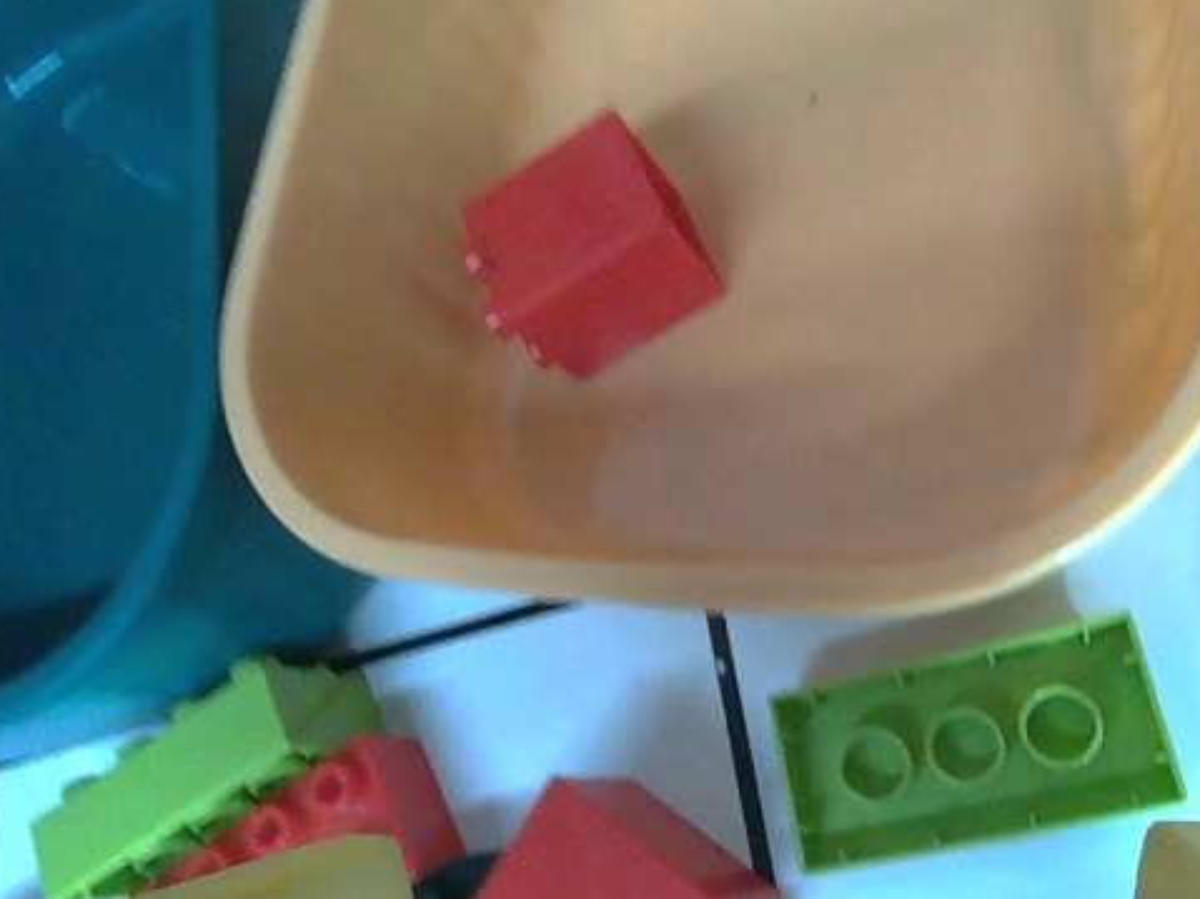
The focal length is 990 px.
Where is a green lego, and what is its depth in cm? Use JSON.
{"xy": [1023, 734], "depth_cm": 16.3}
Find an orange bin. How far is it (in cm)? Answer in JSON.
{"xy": [960, 138], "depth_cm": 20.5}
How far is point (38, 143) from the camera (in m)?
0.304
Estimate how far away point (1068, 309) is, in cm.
18.8
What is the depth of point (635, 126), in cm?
23.3
